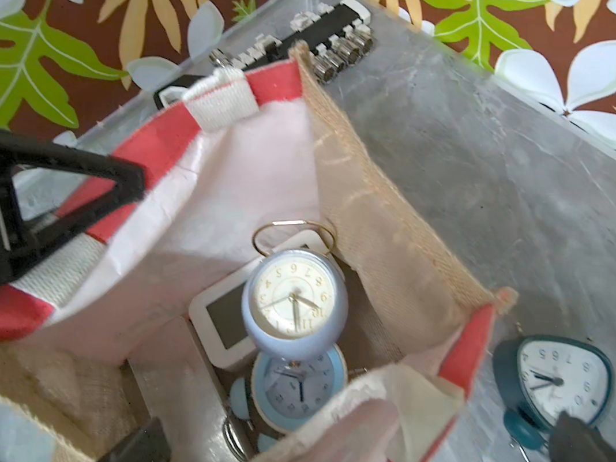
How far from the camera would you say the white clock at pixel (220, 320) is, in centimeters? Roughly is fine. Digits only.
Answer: 36
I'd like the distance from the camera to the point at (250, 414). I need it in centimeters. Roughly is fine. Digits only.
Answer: 35
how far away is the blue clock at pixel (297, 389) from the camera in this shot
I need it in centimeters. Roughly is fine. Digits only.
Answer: 33
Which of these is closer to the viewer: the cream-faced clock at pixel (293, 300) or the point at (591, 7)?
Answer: cream-faced clock at pixel (293, 300)
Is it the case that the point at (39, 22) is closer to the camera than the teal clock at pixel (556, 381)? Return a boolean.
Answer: false
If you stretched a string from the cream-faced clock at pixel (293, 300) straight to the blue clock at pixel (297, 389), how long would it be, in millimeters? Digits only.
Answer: 73
